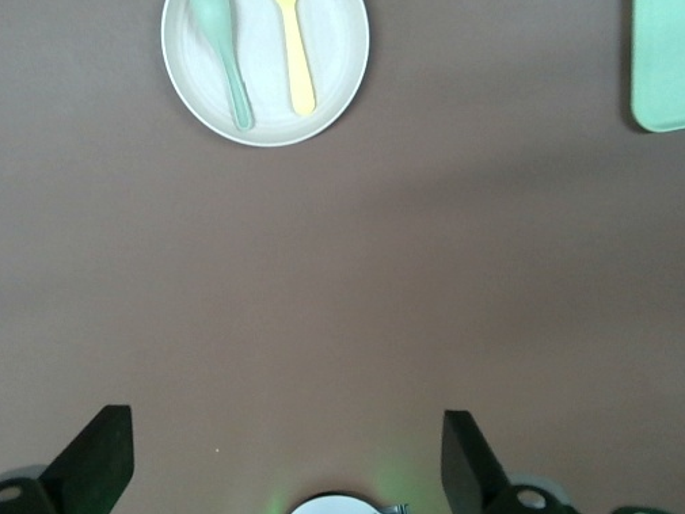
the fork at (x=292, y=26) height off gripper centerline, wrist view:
24.0cm up
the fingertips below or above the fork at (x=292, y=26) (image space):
below
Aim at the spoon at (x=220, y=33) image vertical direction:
up
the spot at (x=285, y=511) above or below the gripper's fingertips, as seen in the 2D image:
below
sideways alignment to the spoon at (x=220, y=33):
8.7cm left
